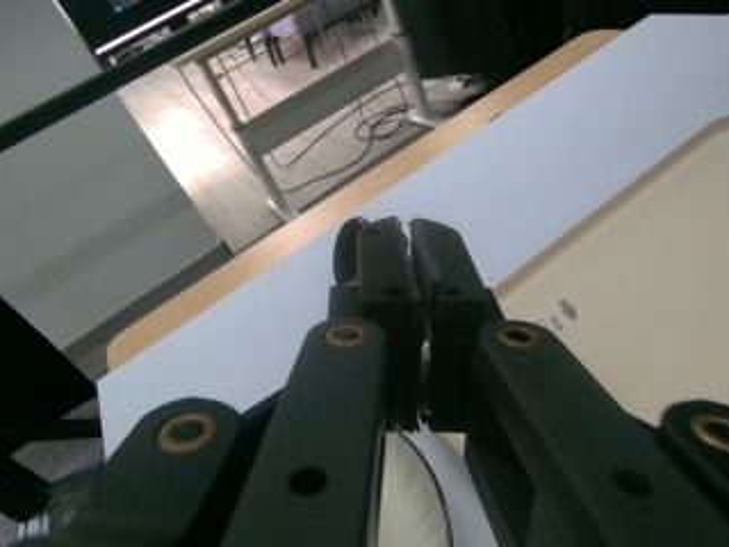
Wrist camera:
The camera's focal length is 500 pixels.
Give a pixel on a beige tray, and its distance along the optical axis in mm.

(x=709, y=263), 323 millimeters

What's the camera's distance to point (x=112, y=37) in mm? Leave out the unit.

1571

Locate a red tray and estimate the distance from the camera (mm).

not found

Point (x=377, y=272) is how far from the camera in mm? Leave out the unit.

97

